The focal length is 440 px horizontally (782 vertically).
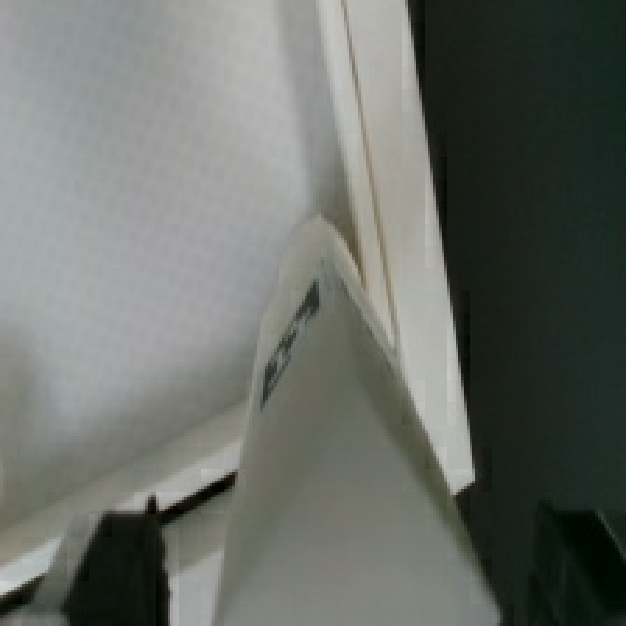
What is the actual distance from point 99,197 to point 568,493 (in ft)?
0.762

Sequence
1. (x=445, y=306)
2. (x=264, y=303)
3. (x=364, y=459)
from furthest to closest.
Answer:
(x=264, y=303) > (x=445, y=306) > (x=364, y=459)

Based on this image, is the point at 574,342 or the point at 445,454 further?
the point at 574,342

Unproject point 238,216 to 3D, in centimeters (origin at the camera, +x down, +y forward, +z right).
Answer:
(-2.2, 19.2, -3.4)

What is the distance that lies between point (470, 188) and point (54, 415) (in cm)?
19.4

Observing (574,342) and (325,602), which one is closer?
(325,602)

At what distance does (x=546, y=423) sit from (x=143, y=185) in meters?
0.195

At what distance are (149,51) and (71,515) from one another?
12.1cm

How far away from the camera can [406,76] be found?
16.1 cm

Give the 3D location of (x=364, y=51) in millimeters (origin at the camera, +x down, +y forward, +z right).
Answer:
(-52, 159, 17)

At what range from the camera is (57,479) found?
0.203 metres

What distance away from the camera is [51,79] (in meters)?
0.180

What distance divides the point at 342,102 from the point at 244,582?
0.120 m

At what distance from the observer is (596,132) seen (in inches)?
7.71

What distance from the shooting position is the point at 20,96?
0.180m

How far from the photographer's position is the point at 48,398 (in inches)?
7.78

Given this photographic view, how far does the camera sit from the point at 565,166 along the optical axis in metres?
0.197

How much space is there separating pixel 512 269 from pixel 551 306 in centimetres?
2.2

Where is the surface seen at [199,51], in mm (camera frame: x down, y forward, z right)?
(-59, 182, -48)

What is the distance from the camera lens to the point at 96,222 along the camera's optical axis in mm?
189

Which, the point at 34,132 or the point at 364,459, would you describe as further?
the point at 34,132

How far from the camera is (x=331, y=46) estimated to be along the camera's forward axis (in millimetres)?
160

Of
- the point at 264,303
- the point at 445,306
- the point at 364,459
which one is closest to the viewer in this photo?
the point at 364,459
